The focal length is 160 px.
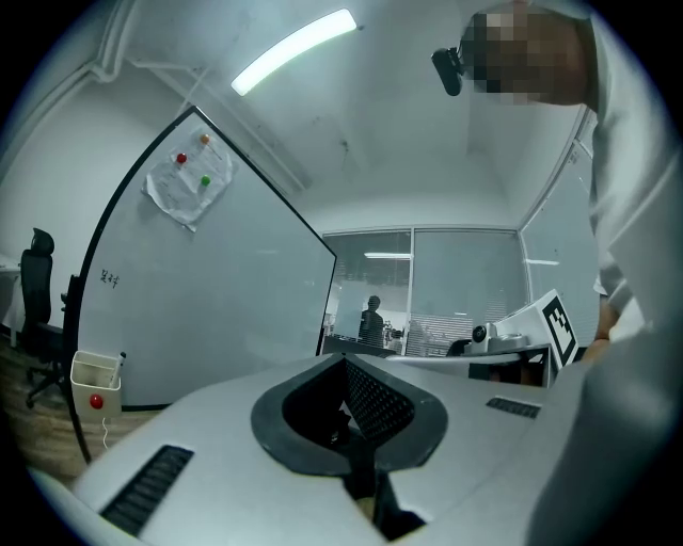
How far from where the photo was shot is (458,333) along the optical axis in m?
1.339

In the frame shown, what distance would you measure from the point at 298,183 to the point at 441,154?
2492 mm

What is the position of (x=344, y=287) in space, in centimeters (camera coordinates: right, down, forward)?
(2.4, 16.9, 198.8)

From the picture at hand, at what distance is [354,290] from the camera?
191.9 cm

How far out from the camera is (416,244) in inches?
69.46

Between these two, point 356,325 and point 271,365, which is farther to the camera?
point 356,325

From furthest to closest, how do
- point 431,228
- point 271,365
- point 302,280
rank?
point 431,228, point 302,280, point 271,365

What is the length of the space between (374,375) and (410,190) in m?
2.461

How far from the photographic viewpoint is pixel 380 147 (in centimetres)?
206.5

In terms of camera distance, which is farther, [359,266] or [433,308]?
[359,266]

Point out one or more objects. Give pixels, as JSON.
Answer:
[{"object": "thin dark-tipped marker", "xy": [122, 360]}]

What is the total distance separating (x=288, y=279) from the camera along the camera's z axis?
2.636ft

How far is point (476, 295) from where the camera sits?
1360 mm

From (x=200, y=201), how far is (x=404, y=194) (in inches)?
89.29

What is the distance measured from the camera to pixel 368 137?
1929mm

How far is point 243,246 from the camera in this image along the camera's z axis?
550 mm

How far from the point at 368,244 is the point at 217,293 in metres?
1.796

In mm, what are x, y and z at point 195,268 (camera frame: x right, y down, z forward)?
(-444, -17, 389)
